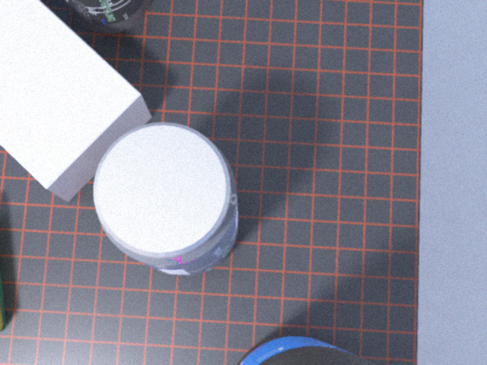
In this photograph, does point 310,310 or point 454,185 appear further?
point 454,185

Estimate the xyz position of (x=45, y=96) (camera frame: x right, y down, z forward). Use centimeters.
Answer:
(-11.1, -4.9, 42.1)

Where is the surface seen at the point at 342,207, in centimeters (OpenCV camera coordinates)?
(6.1, 1.6, 46.4)

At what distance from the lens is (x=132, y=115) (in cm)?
43.9

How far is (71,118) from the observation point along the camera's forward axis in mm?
419

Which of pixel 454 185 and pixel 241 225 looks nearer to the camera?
pixel 241 225

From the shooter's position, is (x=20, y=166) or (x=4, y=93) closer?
(x=4, y=93)

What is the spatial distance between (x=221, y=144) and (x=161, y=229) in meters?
0.16

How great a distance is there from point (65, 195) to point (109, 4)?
0.383 feet

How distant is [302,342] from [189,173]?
0.09 m

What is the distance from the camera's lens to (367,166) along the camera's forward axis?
46.8 cm

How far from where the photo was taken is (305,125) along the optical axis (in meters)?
0.47

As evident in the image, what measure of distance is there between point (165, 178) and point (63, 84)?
0.13m

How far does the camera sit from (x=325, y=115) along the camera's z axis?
474mm

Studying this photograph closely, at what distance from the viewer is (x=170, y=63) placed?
48.0 cm

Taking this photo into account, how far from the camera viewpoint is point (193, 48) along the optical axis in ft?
1.58

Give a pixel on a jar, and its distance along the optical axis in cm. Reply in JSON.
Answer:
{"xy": [167, 198], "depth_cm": 32.4}

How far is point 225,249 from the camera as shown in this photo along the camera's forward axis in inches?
16.06
